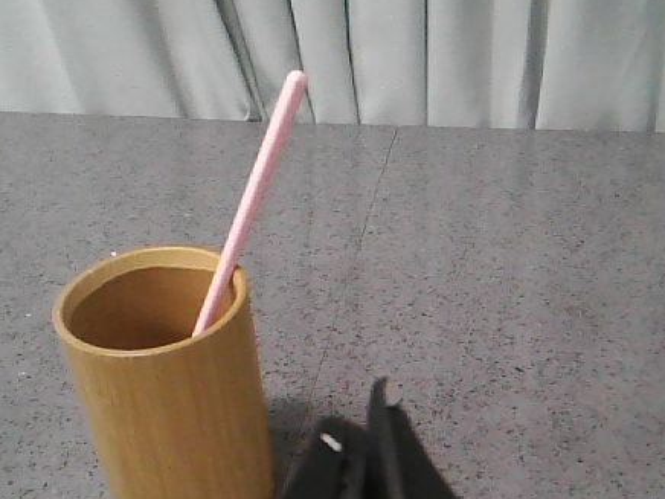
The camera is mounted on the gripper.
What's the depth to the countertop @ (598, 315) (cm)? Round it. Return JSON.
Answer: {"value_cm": 50}
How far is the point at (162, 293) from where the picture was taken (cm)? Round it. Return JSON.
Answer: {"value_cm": 37}
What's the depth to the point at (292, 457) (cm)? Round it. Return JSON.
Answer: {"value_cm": 41}
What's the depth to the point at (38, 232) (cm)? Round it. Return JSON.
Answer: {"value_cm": 64}
